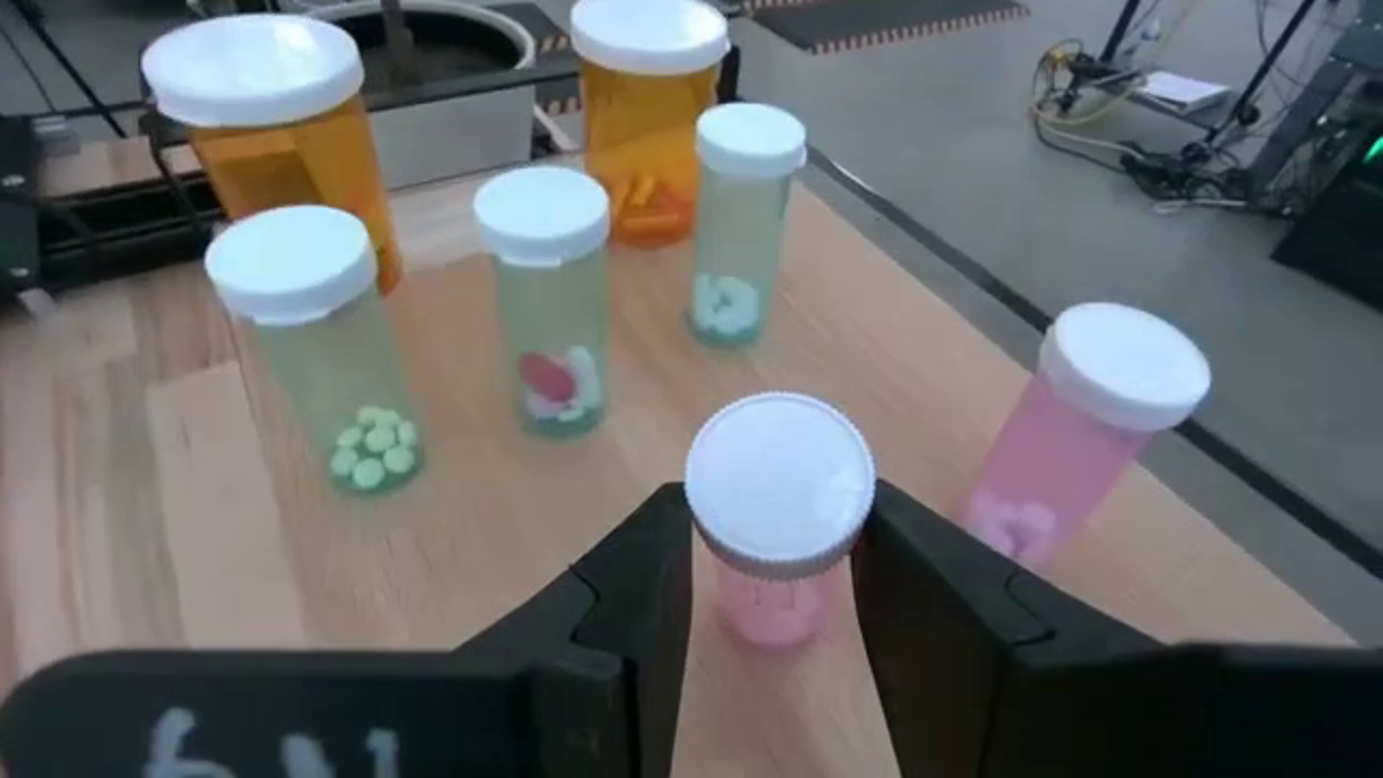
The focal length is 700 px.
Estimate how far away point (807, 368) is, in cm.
20.1
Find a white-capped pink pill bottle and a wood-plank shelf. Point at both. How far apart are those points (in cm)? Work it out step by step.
White-capped pink pill bottle: at (772, 530), depth ≈ 8.6 cm
Wood-plank shelf: at (130, 467), depth ≈ 32.9 cm
Difference in the image plane ≈ 28.2 cm
Depth difference = 32.9 − 8.6 = 24.3 cm
Straight-line distance = √(difference in the image plane² + depth difference²) = √(28.2² + 24.3²) = 37.2 cm
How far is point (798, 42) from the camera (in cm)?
296.6
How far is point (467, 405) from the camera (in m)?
0.18
